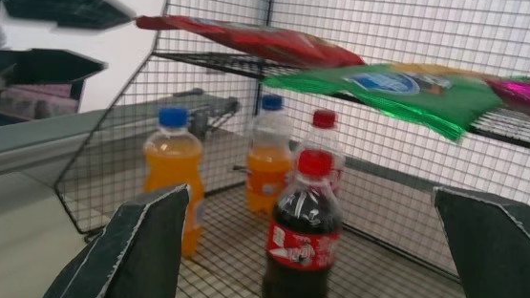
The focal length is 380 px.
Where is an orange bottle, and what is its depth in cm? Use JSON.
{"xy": [172, 150], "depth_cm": 35.6}
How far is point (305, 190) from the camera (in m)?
0.301
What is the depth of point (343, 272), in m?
0.398
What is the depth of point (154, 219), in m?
0.077
